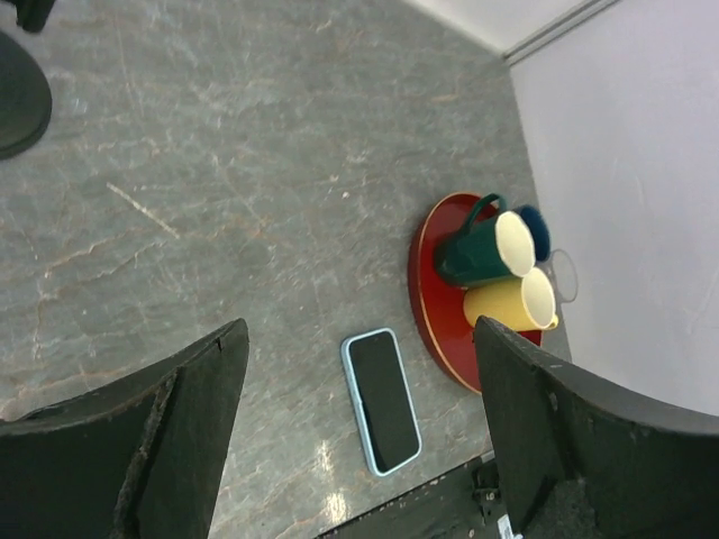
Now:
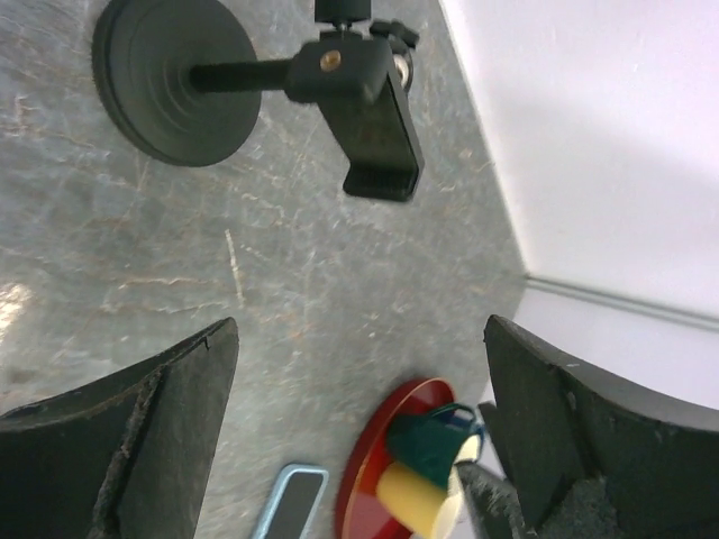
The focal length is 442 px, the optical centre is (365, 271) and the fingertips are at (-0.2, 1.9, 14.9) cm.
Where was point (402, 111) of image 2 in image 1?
out of view
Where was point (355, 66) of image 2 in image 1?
out of view
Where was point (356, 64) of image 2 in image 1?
out of view
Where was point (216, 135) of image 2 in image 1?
[12, 110]
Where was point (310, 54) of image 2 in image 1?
out of view
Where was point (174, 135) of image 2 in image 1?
out of view
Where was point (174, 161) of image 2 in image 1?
[3, 154]
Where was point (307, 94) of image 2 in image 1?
out of view
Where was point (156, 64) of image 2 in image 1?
out of view
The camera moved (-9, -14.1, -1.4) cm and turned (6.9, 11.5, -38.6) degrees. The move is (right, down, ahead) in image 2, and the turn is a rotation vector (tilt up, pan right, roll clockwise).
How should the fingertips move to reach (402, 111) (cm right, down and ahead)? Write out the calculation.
Match in image 1: out of view, so can't triangulate
Depth: about 16.9 cm
Right of the camera = (x - centre x) * depth / focal length = (402 - 365) * 16.9 / 442 = 1.4 cm
Down from the camera = (y - centre y) * depth / focal length = (111 - 271) * 16.9 / 442 = -6.1 cm
From the fingertips = (right, down, depth) - fingertips = (1.4, -6.1, 16.9) - (-0.2, 1.9, 14.9) = (1.6, -8.0, 2.0) cm
Between the fingers? no
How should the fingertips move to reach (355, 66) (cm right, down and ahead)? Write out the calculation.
Match in image 1: out of view, so can't triangulate
Depth: about 14.7 cm
Right of the camera = (x - centre x) * depth / focal length = (355 - 365) * 14.7 / 442 = -0.3 cm
Down from the camera = (y - centre y) * depth / focal length = (66 - 271) * 14.7 / 442 = -6.8 cm
From the fingertips = (right, down, depth) - fingertips = (-0.3, -6.8, 14.7) - (-0.2, 1.9, 14.9) = (-0.1, -8.7, -0.2) cm
Between the fingers? no
